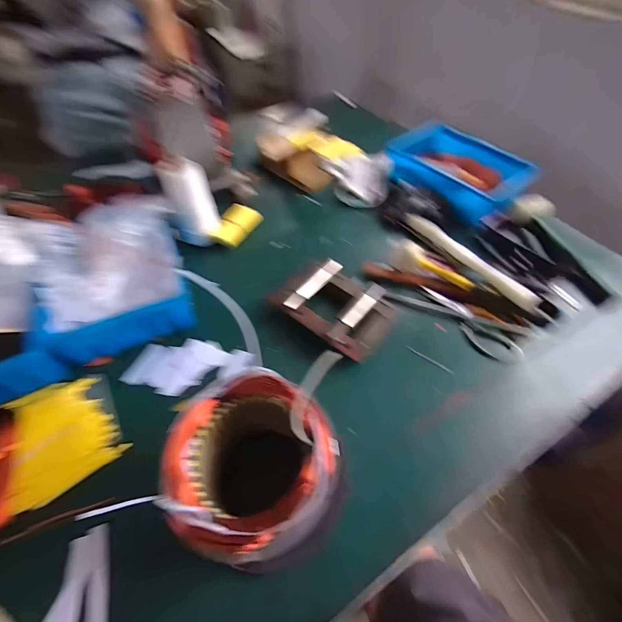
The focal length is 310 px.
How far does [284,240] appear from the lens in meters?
0.81

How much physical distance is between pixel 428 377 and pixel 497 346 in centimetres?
13.7

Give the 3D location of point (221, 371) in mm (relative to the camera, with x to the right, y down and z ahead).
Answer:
(-144, 98, 498)

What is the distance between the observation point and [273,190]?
792mm

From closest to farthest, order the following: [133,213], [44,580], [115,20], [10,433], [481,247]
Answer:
[44,580] → [10,433] → [133,213] → [481,247] → [115,20]

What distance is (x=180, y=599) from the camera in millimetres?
562

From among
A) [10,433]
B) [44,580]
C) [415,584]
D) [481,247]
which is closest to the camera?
[44,580]

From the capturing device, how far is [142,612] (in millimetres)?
520

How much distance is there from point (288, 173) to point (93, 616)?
84.6cm

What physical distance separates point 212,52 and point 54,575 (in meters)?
2.87

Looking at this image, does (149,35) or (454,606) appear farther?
(149,35)

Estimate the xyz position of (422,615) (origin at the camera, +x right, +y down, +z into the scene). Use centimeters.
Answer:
(15.8, 43.1, 44.0)

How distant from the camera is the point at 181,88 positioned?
2.568 ft

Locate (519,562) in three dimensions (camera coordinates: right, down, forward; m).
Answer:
(0.634, 0.767, 0.946)

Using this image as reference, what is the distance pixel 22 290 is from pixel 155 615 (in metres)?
0.58

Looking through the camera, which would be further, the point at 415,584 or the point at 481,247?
the point at 481,247

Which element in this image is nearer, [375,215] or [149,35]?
[375,215]

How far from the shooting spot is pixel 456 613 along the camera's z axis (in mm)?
432

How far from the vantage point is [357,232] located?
2.509ft

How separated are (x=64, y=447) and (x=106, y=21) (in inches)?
44.49

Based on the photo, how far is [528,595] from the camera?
2.979 feet

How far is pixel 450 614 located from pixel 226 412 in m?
0.44

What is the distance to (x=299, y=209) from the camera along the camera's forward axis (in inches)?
31.15
